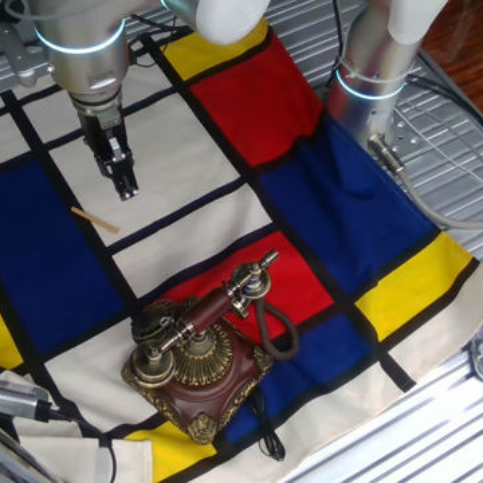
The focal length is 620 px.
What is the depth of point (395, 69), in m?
1.022
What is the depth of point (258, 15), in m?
0.659
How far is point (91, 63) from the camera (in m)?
0.703
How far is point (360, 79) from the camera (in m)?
1.055
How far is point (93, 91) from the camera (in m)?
0.740
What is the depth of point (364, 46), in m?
1.000
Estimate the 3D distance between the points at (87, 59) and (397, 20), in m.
0.486
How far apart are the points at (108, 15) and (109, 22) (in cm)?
1.1
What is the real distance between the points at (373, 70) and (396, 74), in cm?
4.2
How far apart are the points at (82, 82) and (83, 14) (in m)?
0.102
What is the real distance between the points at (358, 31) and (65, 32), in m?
0.534
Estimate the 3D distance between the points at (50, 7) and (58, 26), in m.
0.024
